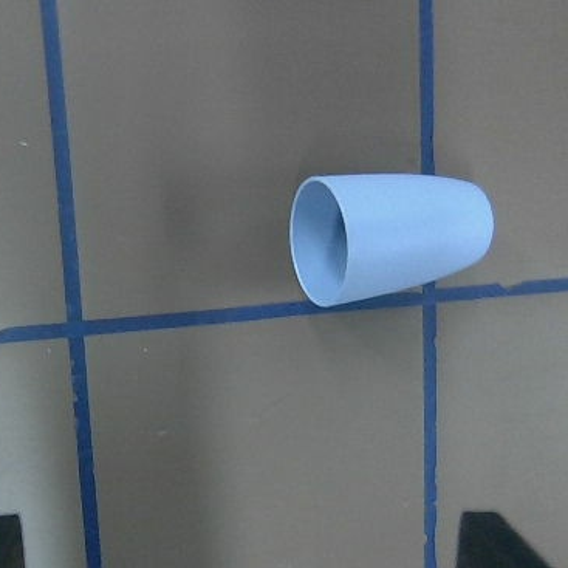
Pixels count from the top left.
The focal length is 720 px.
The distance separating the plastic cup located at (369, 234) from the fingertips is 284mm.
